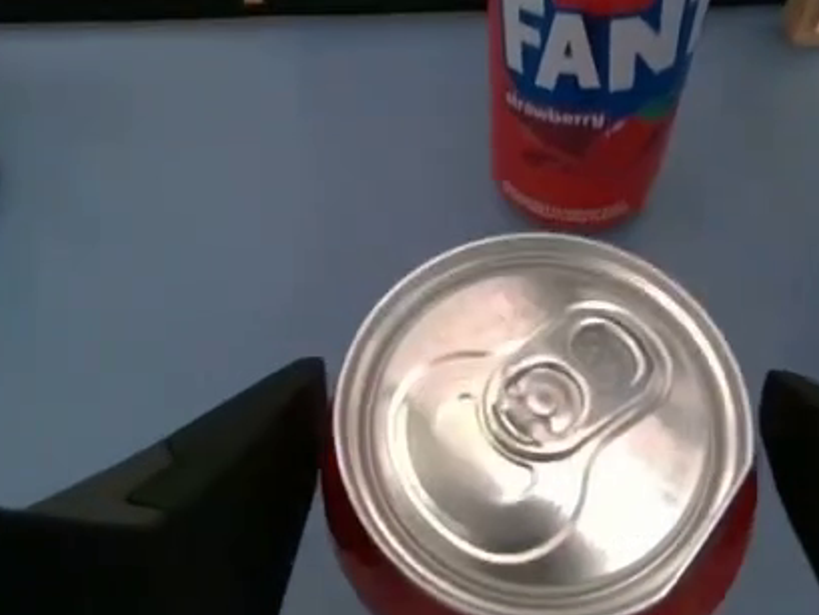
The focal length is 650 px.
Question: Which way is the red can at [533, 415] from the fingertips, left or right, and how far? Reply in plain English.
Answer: Measured sideways from the fingers, the position of the red can at [533, 415] is 0.5cm left.

